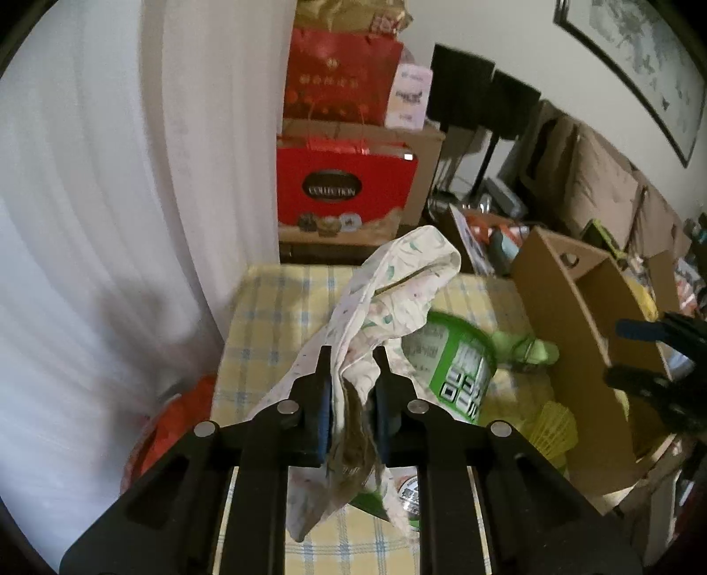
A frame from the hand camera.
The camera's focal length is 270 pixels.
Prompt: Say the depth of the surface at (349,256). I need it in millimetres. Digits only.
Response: 618

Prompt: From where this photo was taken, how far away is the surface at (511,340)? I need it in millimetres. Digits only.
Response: 245

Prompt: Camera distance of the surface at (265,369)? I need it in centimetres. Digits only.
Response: 23.9

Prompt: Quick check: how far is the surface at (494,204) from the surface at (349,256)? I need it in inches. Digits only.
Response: 24.2

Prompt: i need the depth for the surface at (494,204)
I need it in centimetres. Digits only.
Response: 85.0

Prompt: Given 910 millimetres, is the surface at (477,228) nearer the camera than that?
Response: yes

